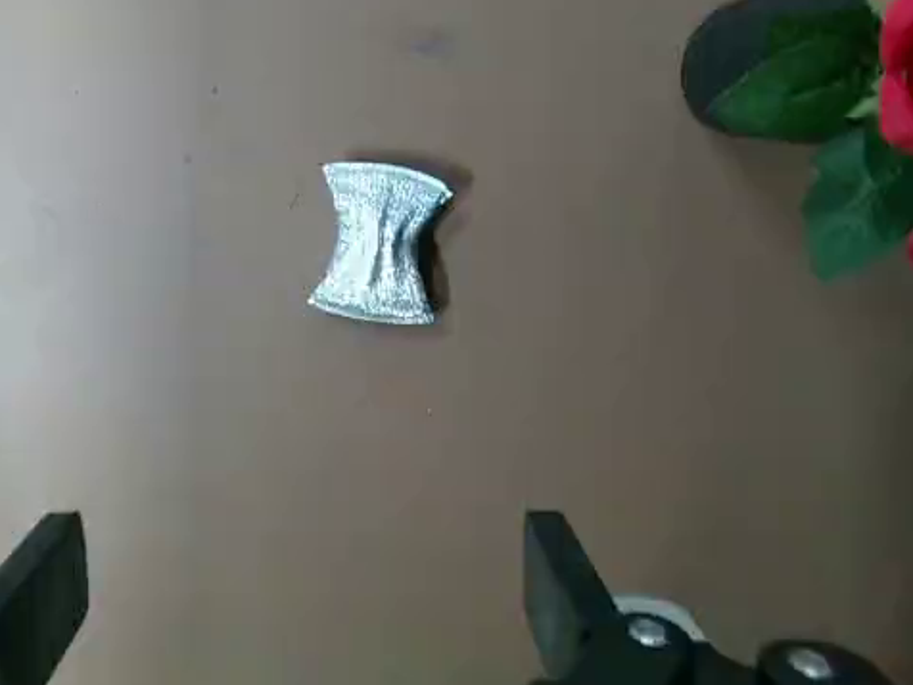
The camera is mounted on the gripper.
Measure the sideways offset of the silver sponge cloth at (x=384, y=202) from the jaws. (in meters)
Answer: Right: 0.03 meters
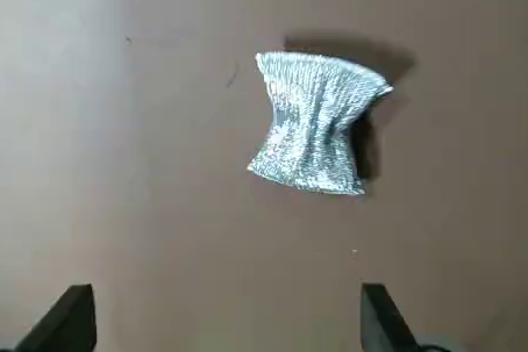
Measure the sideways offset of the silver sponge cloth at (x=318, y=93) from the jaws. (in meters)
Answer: Right: 0.05 meters
